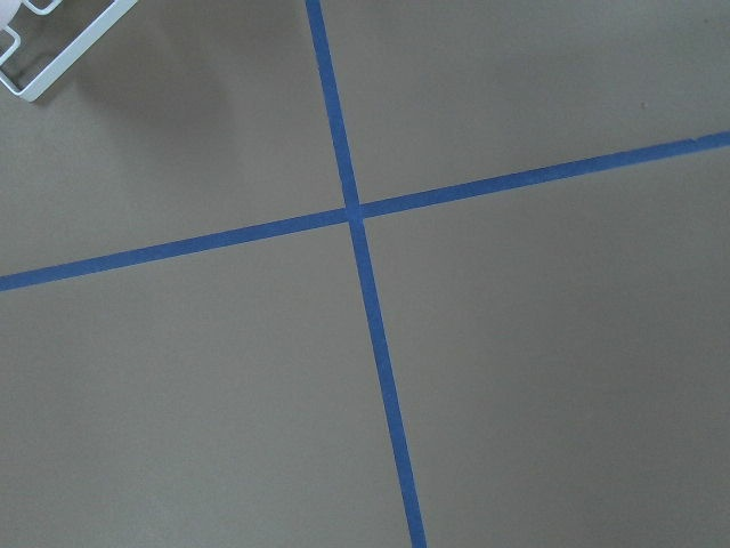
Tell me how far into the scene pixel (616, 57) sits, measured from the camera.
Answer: 355 mm or so.
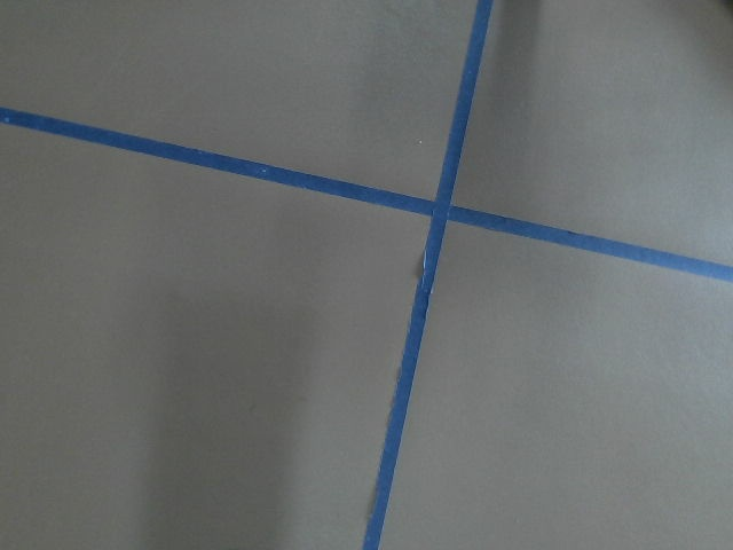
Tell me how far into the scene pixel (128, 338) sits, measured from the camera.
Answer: 339 mm or so.
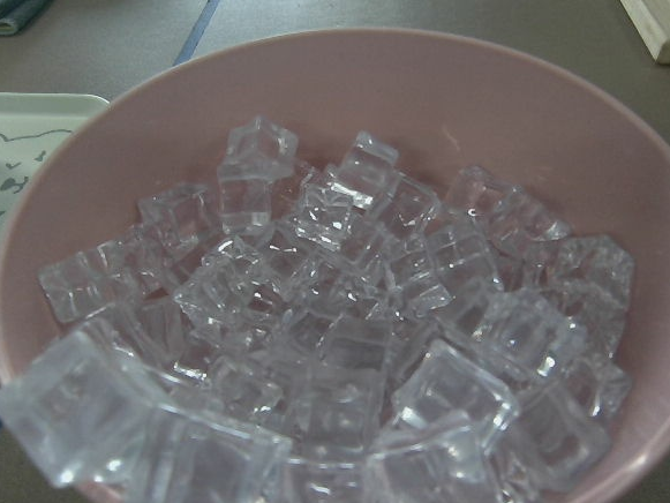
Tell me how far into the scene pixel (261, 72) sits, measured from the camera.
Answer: 223 mm or so.
